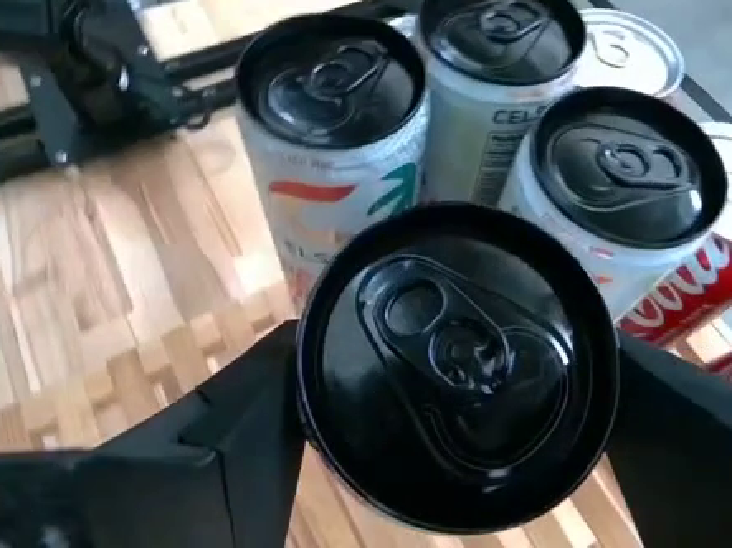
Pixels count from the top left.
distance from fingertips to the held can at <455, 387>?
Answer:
2.6 cm.
